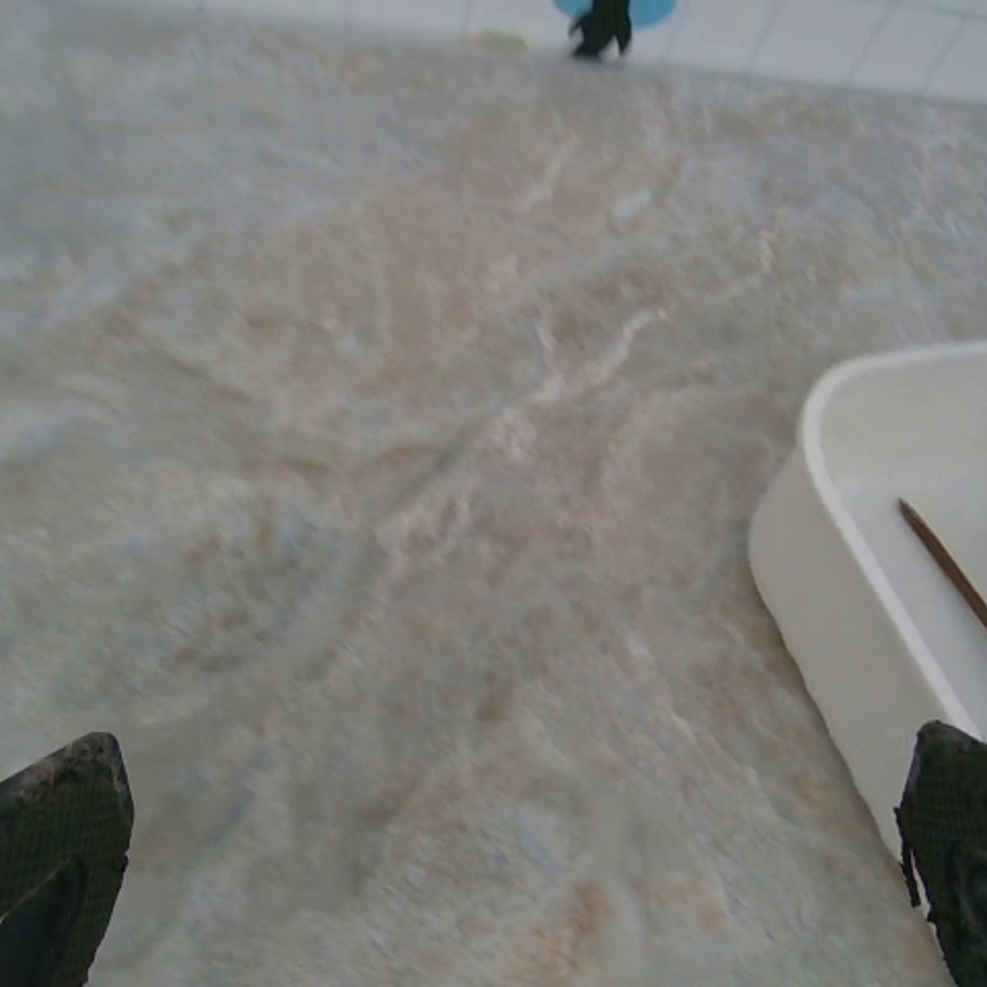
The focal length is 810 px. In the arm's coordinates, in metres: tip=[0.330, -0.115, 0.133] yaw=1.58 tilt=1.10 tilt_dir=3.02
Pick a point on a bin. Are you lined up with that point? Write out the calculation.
Bin: pixel (837, 597)
Spot straight below the gripper: (390, 919)
Offset right in the picture ~ 0.114 m
Offset up in the picture ~ 0.078 m
Picture right, in the arm's axes = (cos(yaw), sin(yaw)) = (cos(1.58), sin(1.58)) = (-0.009, 1.000)
Picture up, in the arm's axes = (-sin(yaw), cos(yaw)) = (-1.000, -0.009)
Move = offset right * picture right + offset up * picture up = 0.114 * (-0.009, 1.000) + 0.078 * (-1.000, -0.009) = (-0.079, 0.113) m
New position = tip + move = (0.330, -0.115) + (-0.079, 0.113) = (0.251, -0.002) m
Length of the move = sqrt((-0.079)**2 + 0.113**2) = 0.138 m
Lined up (within 0.02 m)? 0.138 >= 0.02, so no
